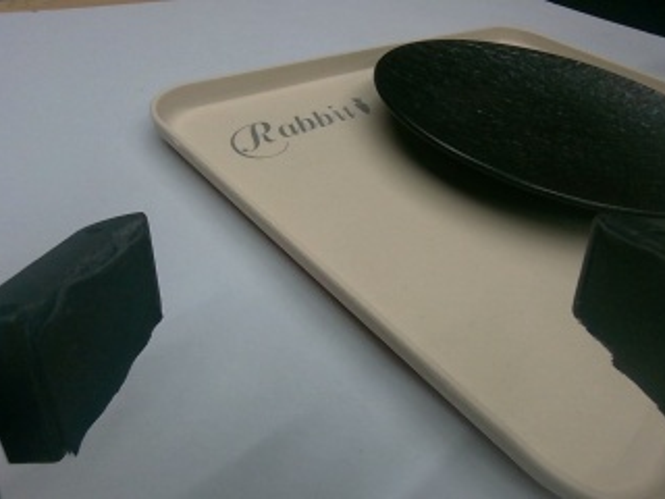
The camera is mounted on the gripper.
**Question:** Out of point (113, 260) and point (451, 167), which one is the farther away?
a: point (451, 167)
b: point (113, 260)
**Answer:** a

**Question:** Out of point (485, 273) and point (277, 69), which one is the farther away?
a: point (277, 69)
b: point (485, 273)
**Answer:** a

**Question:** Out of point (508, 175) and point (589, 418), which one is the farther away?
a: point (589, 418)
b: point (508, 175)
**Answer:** b

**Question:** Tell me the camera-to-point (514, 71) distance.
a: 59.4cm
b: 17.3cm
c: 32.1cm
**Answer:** c

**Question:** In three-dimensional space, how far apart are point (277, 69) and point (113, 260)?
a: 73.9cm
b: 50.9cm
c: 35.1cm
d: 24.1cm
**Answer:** d

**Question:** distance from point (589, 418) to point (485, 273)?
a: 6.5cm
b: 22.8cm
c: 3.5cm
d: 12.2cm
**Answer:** a

